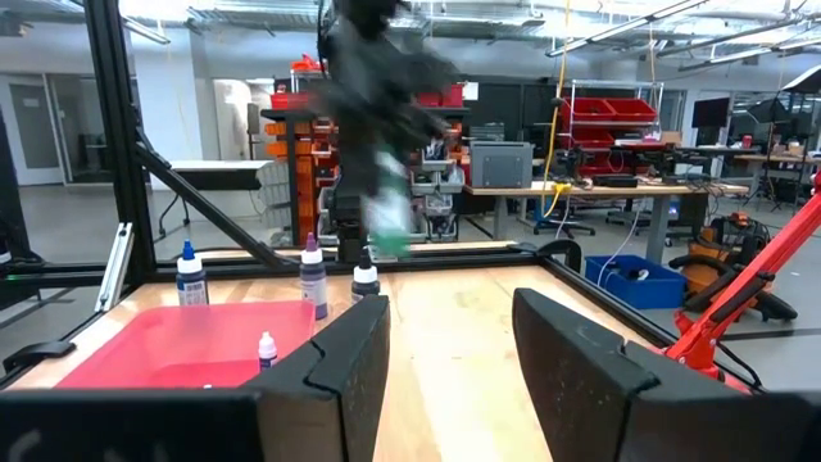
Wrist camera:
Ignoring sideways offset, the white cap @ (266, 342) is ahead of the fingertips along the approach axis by 261 millimetres.
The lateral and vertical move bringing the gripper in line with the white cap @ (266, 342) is 160 millimetres left and 197 millimetres down.
